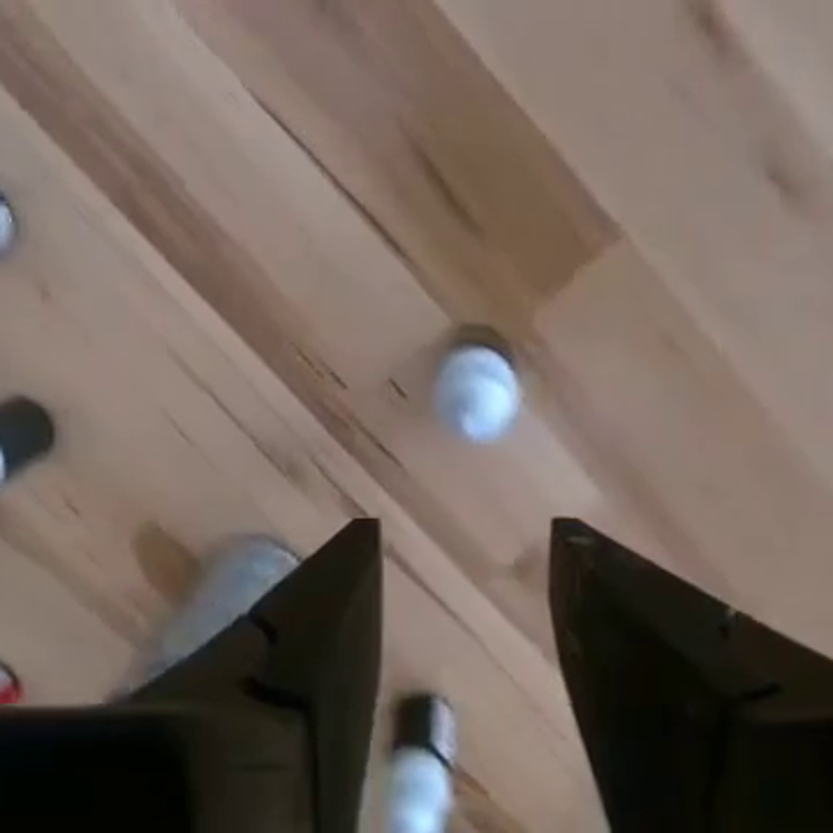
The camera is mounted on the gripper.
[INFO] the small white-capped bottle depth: 14.6 cm
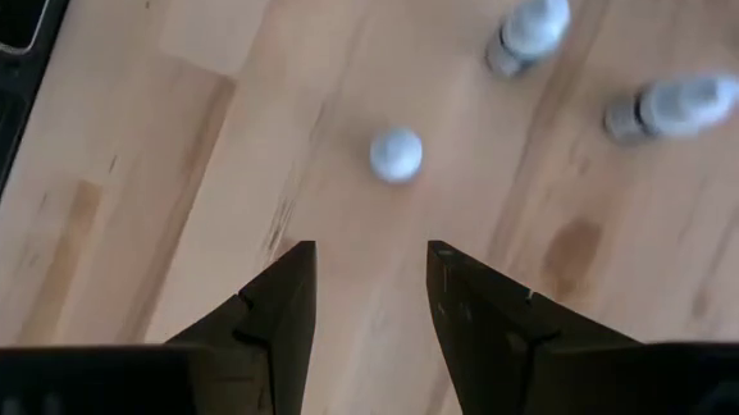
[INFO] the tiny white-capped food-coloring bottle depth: 13.1 cm
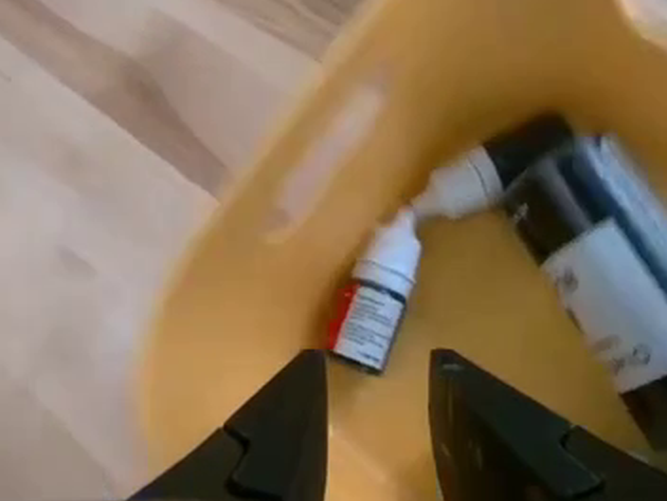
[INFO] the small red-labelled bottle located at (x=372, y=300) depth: 16.6 cm
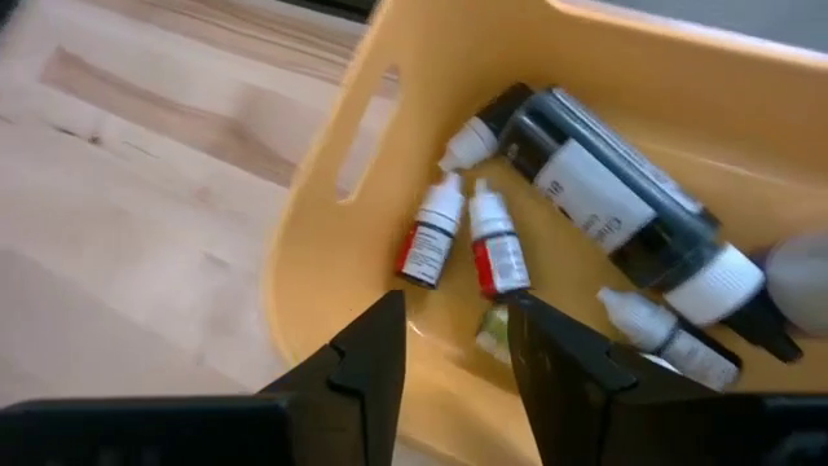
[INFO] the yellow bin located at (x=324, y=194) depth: 11.8 cm
